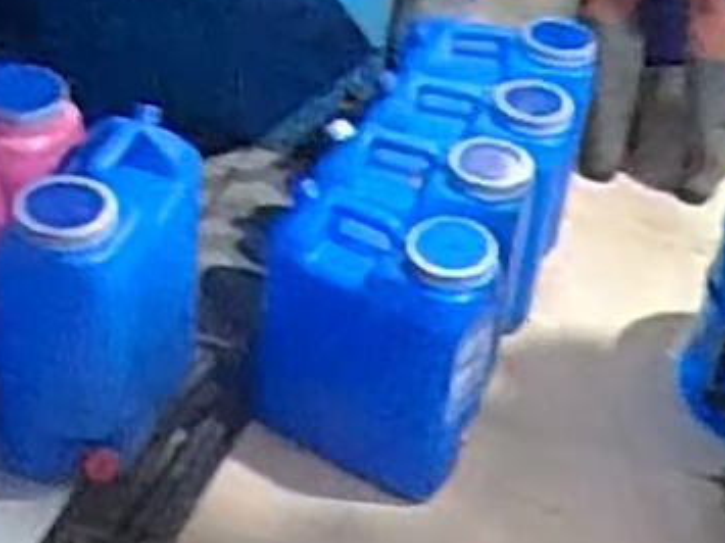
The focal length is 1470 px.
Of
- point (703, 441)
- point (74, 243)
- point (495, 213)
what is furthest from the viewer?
point (703, 441)

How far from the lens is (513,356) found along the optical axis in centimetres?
248.8

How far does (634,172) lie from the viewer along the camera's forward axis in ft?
9.608

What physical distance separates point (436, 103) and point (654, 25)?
0.517 metres

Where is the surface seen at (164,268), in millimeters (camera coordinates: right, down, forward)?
(-245, -4, 1806)

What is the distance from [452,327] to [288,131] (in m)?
0.748

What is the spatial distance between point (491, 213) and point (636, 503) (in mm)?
559

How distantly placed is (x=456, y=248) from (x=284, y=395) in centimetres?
37.3

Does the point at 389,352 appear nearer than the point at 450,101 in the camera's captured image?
Yes

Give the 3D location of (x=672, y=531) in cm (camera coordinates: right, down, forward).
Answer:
(46.8, 39.3, 223.8)

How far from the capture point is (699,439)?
232.7 cm

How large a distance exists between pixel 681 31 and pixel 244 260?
0.920 meters

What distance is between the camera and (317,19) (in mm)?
2388

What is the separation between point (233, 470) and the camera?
84.41 inches

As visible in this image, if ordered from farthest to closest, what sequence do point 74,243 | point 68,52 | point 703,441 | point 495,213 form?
point 68,52
point 703,441
point 495,213
point 74,243

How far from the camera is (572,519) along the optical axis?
2.263 meters

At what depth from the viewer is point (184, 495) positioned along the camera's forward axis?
2.088 m

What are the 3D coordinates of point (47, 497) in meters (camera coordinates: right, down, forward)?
(-0.394, 0.283, 1.828)

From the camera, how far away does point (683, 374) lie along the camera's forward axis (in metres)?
2.404

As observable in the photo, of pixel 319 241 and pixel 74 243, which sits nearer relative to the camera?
pixel 74 243

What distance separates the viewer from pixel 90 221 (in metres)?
1.615

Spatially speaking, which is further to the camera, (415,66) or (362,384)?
(415,66)

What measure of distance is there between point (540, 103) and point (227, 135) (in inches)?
25.24
